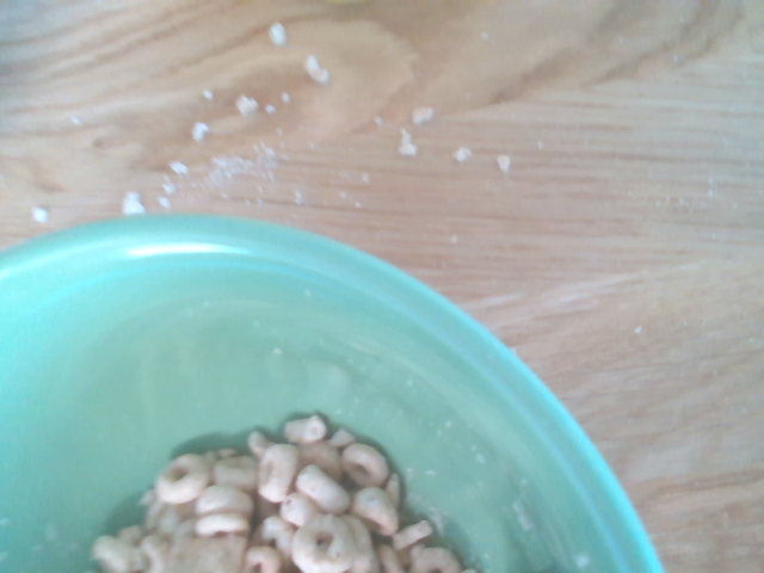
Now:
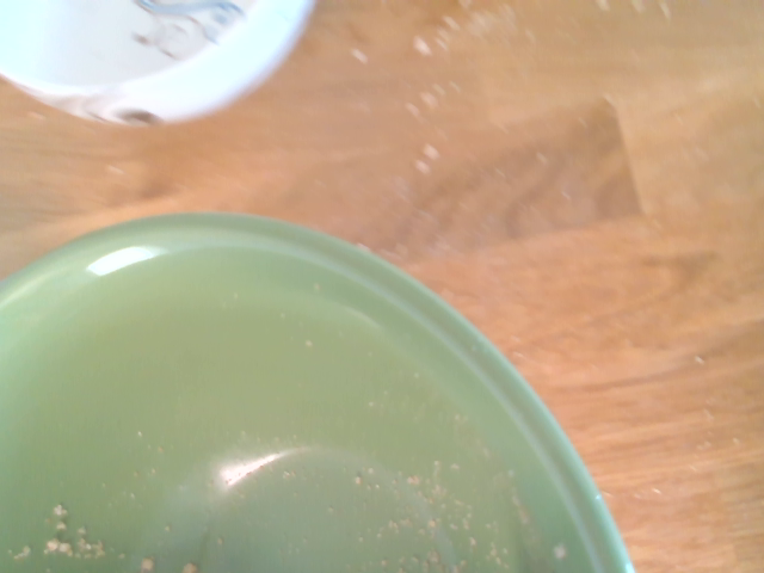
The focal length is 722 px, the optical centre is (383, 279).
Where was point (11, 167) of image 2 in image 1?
out of view
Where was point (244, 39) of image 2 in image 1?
out of view
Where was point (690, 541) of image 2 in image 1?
out of view
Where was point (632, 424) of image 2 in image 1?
out of view
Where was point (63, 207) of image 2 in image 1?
out of view
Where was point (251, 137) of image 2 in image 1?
out of view
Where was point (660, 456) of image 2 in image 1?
out of view
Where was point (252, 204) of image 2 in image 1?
out of view
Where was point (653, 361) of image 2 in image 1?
out of view
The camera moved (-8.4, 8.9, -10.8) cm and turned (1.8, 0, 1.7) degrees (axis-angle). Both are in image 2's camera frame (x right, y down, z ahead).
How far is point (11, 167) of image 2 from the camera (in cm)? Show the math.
Same point in image 1: out of view, so can't triangulate
Depth by eye ≈ 31.9 cm
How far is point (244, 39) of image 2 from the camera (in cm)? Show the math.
Same point in image 1: out of view, so can't triangulate
Depth by eye ≈ 25.1 cm
